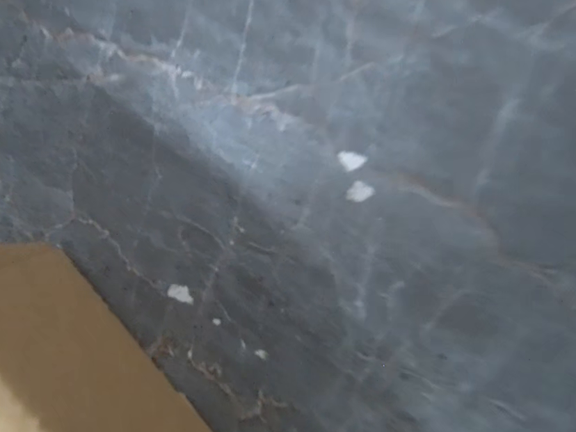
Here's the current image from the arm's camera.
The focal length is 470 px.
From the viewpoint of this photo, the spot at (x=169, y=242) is 5 in away.
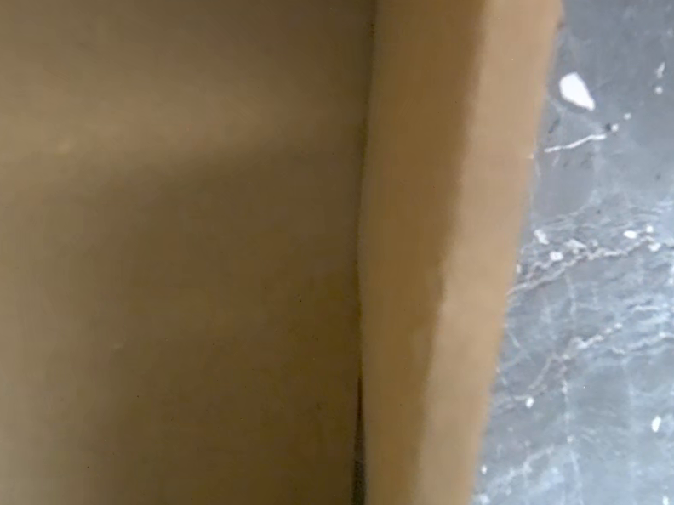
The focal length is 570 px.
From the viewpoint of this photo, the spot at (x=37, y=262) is 3 in away.
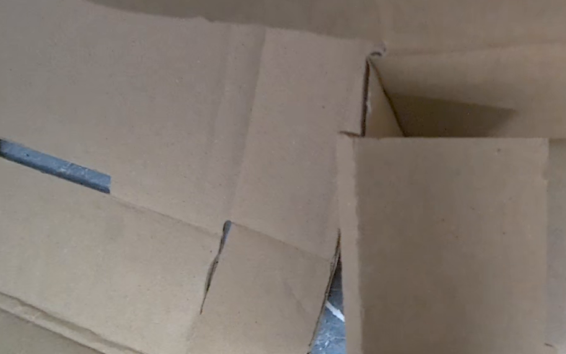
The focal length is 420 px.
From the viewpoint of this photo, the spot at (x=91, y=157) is 7 in away.
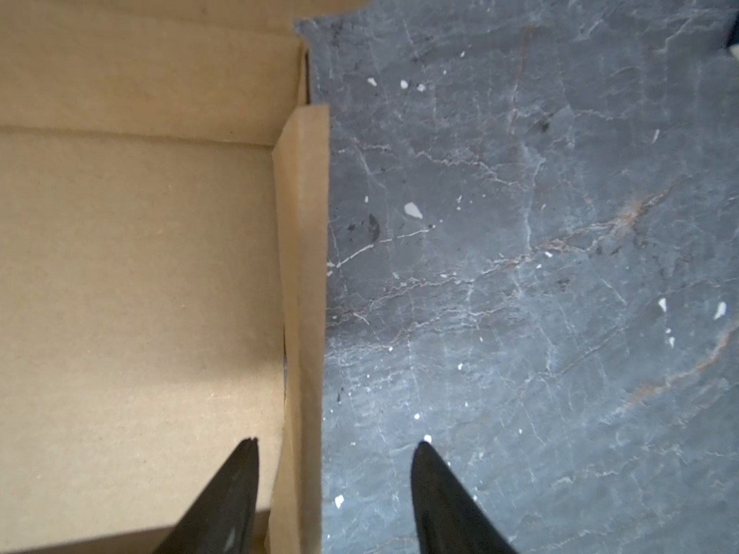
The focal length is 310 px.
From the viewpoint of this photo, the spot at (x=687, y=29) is 7 in away.
